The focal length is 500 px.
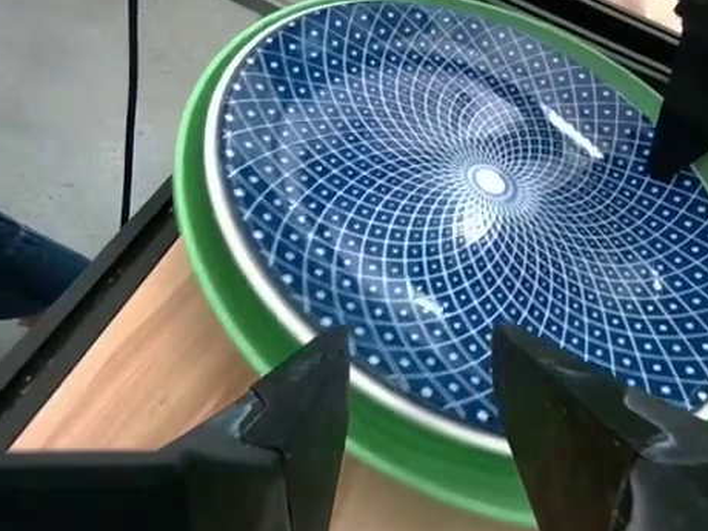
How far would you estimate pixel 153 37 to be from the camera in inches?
50.86

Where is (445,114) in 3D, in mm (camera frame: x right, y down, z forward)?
(45, -74, 242)

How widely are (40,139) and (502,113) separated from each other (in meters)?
1.101

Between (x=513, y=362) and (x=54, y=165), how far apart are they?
1.157 metres

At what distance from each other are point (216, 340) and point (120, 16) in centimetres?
142.6

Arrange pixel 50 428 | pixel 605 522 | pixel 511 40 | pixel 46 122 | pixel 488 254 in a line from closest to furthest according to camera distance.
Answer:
pixel 605 522 → pixel 50 428 → pixel 488 254 → pixel 511 40 → pixel 46 122

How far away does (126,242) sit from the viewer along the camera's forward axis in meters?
0.190

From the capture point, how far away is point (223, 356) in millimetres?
178

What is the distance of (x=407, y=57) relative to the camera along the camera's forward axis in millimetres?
241

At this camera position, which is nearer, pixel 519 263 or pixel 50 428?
pixel 50 428

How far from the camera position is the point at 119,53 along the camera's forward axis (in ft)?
4.051

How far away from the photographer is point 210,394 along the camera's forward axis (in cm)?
16.9

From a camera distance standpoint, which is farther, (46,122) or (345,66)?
(46,122)

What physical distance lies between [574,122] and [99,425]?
0.246 meters

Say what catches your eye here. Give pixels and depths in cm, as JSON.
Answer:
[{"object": "dark blue patterned plate", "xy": [476, 193], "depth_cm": 22.1}]

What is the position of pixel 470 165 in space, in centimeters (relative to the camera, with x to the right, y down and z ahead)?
(5.5, -4.7, 23.1)

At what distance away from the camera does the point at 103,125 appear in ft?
3.644

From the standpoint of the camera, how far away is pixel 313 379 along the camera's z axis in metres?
0.077
